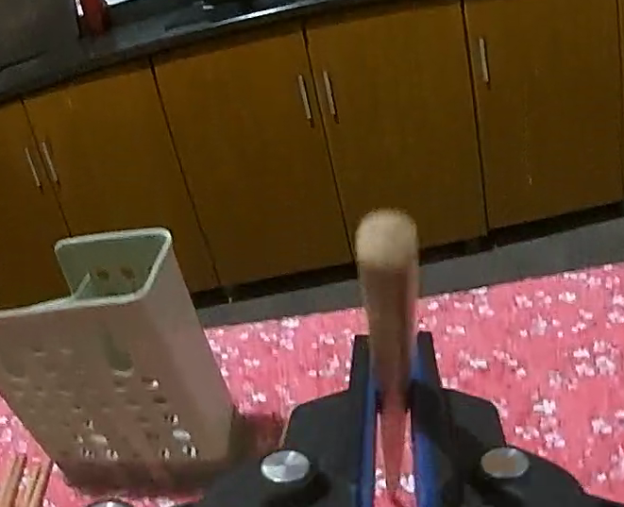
Which is nearer in depth, pixel (579, 461) or pixel (522, 93)? Answer in a sentence.

The closer one is pixel (579, 461).

distance from camera to pixel (454, 176)? Answer in a sentence.

That's 1.46 m.

Give me the range from the camera to pixel (385, 173). Answer in a sentence.

I'd estimate 1.46 m.

i need the depth for pixel (178, 146)
Answer in a sentence.

The camera is 1.42 m from pixel (178, 146).

depth of pixel (126, 184)
Tell me briefly.

About 1.47 m.

